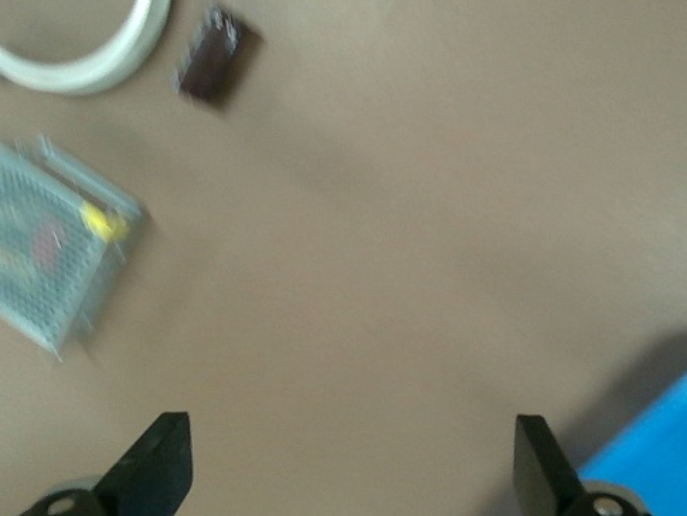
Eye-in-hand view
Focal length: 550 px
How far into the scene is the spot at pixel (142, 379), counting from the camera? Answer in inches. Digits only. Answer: 17.5
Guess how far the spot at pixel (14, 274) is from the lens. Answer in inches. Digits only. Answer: 16.3
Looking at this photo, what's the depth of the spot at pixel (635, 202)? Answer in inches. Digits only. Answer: 13.0
